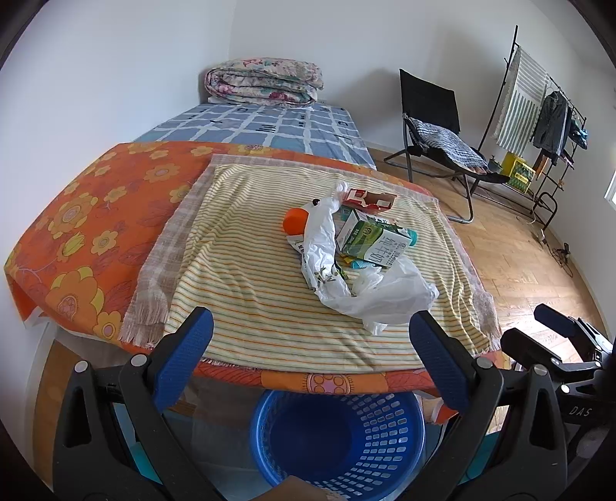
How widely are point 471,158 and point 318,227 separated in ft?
4.272

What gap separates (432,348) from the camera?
0.083 m

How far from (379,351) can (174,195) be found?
485 millimetres

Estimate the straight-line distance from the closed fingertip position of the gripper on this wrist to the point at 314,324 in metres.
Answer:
0.182

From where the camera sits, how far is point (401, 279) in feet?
0.799

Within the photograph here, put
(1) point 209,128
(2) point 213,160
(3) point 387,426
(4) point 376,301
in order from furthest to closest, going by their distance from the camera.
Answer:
(1) point 209,128 > (2) point 213,160 > (3) point 387,426 > (4) point 376,301

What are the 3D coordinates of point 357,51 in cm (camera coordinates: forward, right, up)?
(134.3, 36.4, 146.5)

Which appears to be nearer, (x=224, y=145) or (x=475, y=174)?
(x=224, y=145)

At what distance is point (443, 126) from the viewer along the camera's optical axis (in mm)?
1367

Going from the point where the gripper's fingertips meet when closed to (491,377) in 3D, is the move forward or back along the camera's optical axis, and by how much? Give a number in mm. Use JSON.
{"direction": "back", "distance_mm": 77}

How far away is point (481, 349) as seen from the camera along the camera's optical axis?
0.297 m

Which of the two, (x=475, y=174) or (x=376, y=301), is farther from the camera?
(x=475, y=174)

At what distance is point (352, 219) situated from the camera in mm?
355

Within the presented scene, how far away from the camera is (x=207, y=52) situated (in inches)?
41.08

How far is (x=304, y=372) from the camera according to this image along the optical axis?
252 mm

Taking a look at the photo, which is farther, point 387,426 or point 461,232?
point 461,232

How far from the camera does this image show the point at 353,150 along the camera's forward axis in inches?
34.14

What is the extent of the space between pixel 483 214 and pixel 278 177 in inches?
65.33

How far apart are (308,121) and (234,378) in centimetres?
117.1

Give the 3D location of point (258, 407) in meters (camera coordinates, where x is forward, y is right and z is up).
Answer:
(0.251, -0.066, -0.214)

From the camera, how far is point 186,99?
41.27 inches

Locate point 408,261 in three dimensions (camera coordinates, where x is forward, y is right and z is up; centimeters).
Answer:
(24.8, 11.0, -2.1)

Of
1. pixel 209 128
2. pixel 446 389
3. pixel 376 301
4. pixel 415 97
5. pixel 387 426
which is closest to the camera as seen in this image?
pixel 446 389

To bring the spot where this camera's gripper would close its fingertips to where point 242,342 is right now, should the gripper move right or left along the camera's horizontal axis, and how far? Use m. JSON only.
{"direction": "left", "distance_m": 0.081}

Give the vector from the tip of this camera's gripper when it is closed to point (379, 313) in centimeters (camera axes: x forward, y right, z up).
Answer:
(14.1, 8.6, -5.1)

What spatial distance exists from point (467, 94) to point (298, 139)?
175.2cm

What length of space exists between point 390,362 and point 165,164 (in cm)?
68.4
